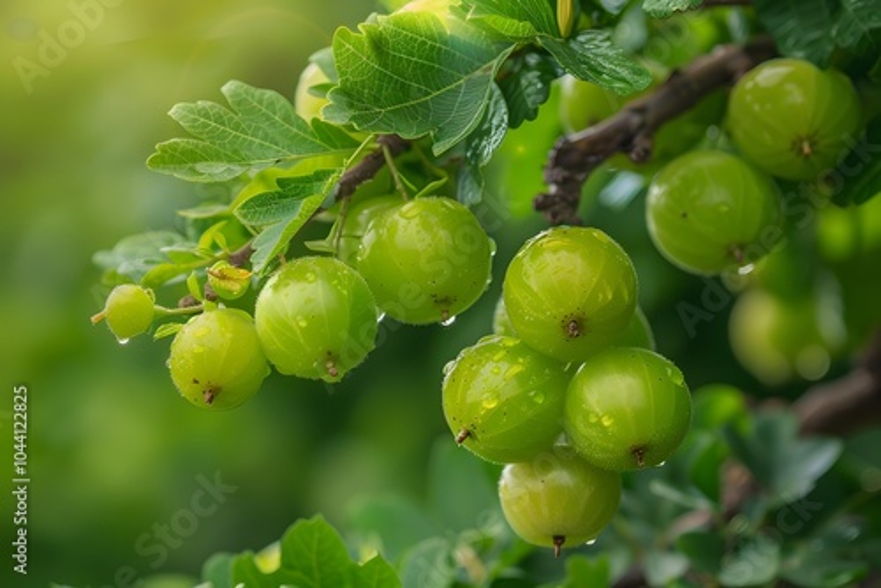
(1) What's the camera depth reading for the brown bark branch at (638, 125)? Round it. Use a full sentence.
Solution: The brown bark branch at (638, 125) is at a depth of 30 centimetres.
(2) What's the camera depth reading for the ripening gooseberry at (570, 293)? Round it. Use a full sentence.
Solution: The ripening gooseberry at (570, 293) is at a depth of 26 centimetres.
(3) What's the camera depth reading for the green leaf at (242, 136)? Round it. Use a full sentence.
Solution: The green leaf at (242, 136) is at a depth of 27 centimetres.
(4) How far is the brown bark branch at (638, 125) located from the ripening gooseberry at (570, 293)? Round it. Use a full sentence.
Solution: The segment joining the brown bark branch at (638, 125) and the ripening gooseberry at (570, 293) has a length of 5 centimetres.
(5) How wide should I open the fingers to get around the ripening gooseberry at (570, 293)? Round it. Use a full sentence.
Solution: The width across the ripening gooseberry at (570, 293) works out to 2 centimetres.
